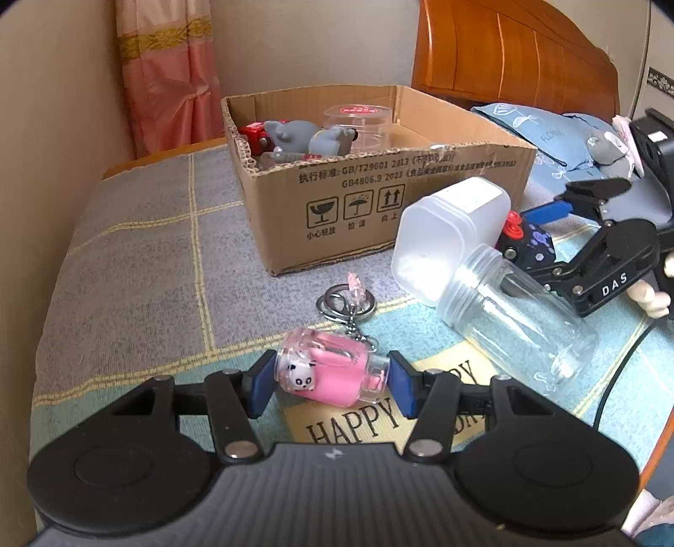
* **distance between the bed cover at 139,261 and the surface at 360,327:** 17.2 cm
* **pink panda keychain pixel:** 326,374
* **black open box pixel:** Black open box not found
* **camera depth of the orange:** Not found
